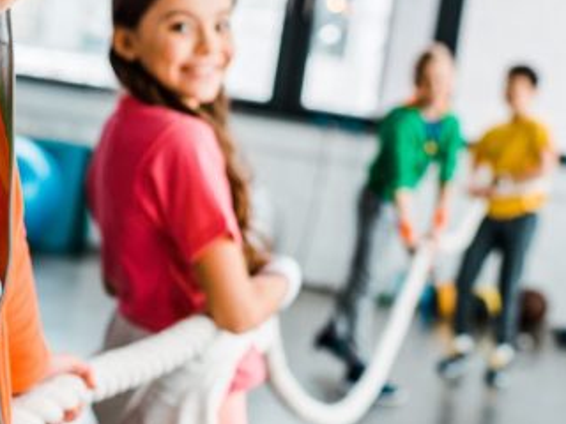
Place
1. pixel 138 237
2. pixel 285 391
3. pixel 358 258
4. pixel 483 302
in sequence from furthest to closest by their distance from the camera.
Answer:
pixel 483 302 > pixel 358 258 > pixel 285 391 > pixel 138 237

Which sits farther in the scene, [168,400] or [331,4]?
[331,4]

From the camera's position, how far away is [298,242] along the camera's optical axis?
311 inches

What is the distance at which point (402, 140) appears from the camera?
4.98m

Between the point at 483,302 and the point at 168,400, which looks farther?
the point at 483,302

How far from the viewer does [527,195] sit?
18.7ft

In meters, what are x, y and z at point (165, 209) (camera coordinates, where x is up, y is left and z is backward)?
(0.00, 0.15, -1.73)

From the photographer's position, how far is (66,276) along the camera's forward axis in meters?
6.68

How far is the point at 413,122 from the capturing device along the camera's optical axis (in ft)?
16.4

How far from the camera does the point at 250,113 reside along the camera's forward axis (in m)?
8.11

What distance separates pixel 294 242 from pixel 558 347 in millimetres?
1693

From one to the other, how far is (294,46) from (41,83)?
158 centimetres

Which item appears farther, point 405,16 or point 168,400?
point 405,16

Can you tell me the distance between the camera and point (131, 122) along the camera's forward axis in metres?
1.78

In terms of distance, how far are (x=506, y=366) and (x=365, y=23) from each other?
2.80 meters

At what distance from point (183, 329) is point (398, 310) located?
2.15 metres

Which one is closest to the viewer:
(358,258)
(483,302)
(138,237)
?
(138,237)

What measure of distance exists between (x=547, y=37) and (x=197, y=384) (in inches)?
255

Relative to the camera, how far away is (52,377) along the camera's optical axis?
52.1 inches

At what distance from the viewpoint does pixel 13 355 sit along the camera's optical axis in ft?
4.13

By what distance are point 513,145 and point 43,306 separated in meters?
2.13

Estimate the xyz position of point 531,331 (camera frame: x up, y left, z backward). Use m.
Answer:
(-0.64, -1.33, -7.25)

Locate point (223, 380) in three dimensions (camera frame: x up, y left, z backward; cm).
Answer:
(-22, 8, -178)
